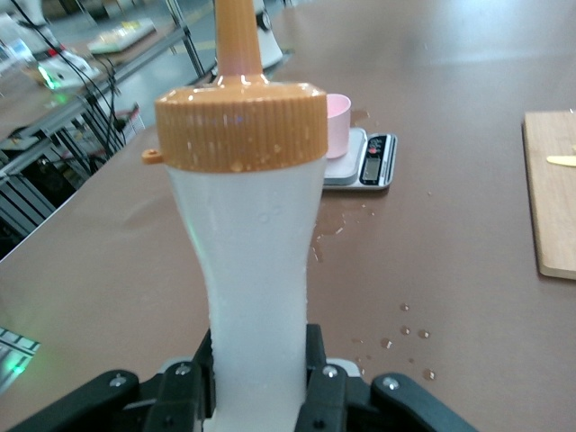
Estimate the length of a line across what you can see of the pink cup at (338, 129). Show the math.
True size ≈ 9.8 cm
Edge pixels: (338, 157), (339, 95)
Size in pixels = √((339 - 338)² + (157 - 95)²) = 62 px
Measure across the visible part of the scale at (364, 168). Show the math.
True size ≈ 10.0 cm
Edge pixels: (333, 158), (395, 160)
Size in pixels = √((395 - 333)² + (160 - 158)²) = 62 px
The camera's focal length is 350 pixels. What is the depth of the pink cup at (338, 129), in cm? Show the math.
Depth = focal length × true size / size in pixels = 350 × 9.8 / 62 = 55.3 cm
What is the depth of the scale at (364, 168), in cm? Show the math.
Depth = focal length × true size / size in pixels = 350 × 10.0 / 62 = 56.5 cm
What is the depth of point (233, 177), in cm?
9.1
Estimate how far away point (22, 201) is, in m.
1.31
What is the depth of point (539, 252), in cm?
40.5
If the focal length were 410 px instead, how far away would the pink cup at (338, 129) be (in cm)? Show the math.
Depth = focal length × true size / size in pixels = 410 × 9.8 / 62 = 64.8 cm
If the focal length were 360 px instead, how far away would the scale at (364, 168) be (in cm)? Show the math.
Depth = focal length × true size / size in pixels = 360 × 10.0 / 62 = 58.1 cm
